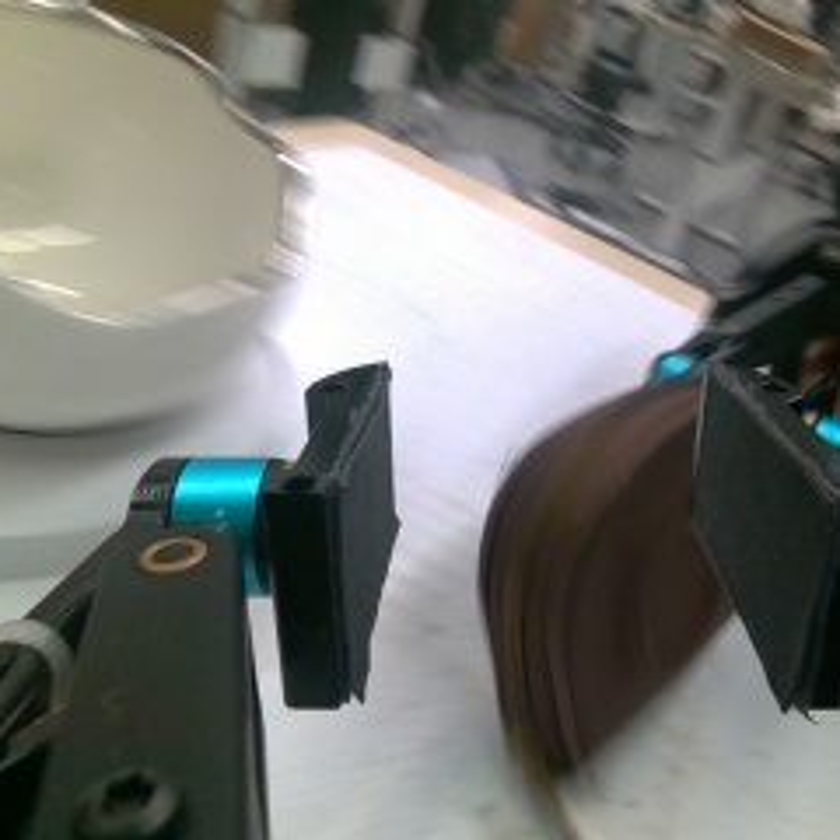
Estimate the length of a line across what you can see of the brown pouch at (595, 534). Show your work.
Real size: about 8.0 cm
Edges: (578, 423), (624, 724)
Size in the image = sqrt((624 - 578)^2 + (724 - 423)^2) = 304 px
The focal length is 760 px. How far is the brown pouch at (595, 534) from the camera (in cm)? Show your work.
Distance = focal length * real size / size in the image = 760 * 8.0 / 304 = 20.0 cm
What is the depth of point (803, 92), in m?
2.18
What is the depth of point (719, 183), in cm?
259.3
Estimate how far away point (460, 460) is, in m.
0.29
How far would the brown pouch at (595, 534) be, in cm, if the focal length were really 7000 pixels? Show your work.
Distance = focal length * real size / size in the image = 7000 * 8.0 / 304 = 184.2 cm
